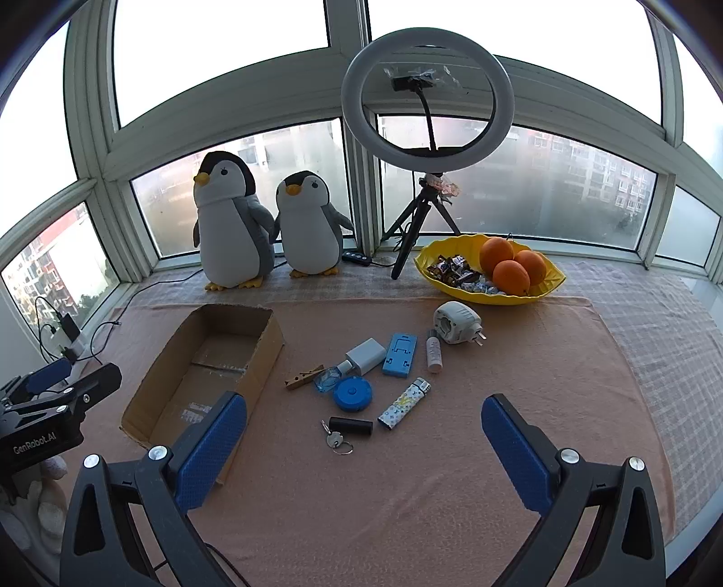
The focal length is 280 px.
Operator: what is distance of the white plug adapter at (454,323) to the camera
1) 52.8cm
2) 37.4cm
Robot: 2
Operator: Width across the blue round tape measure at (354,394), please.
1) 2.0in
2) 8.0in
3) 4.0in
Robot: 1
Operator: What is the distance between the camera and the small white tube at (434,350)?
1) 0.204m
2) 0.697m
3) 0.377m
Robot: 3
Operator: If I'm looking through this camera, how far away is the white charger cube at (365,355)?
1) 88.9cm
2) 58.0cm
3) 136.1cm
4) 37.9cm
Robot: 4
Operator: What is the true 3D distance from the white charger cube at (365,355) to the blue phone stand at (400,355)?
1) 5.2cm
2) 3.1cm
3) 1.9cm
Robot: 1
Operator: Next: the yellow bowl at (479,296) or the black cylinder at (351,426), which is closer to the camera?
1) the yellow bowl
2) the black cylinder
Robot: 2
